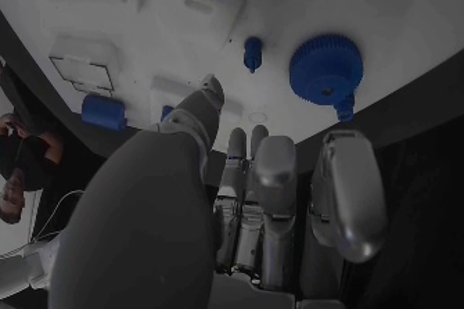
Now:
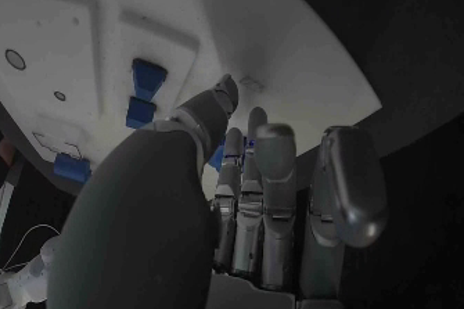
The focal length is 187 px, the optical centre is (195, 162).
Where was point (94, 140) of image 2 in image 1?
[131, 65]
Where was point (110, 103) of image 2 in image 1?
out of view
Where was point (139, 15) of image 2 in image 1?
out of view
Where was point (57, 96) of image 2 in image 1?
out of view
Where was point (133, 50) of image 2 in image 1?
out of view
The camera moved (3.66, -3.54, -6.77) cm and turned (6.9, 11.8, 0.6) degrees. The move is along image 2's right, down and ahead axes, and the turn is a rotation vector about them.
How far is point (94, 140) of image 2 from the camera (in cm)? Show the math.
In image 1: (131, 65)
Lens distortion: too large to triangulate
Estimated depth: about 23.7 cm
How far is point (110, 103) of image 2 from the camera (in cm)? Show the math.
In image 1: out of view, so can't triangulate
Estimated depth: about 16.6 cm
